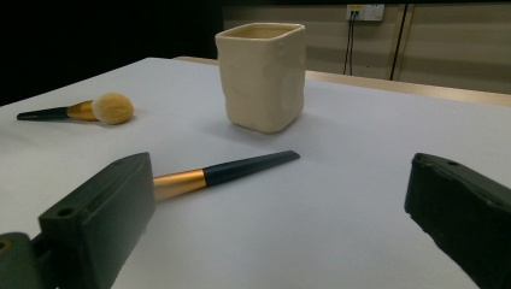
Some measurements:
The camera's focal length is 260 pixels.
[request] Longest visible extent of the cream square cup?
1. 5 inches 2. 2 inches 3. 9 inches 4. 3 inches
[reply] 1
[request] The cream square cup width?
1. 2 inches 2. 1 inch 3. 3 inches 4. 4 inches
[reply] 4
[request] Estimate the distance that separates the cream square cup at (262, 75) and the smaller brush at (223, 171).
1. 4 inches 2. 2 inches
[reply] 1
